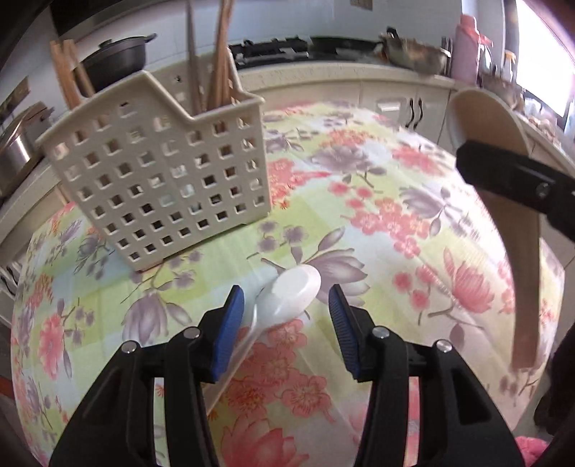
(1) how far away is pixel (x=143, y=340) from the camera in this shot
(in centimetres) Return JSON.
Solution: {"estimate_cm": 13.2}
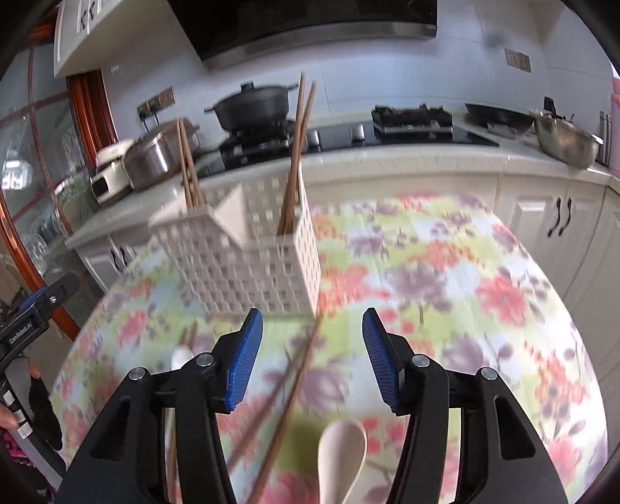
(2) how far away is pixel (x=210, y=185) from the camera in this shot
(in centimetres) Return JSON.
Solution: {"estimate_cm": 25.5}
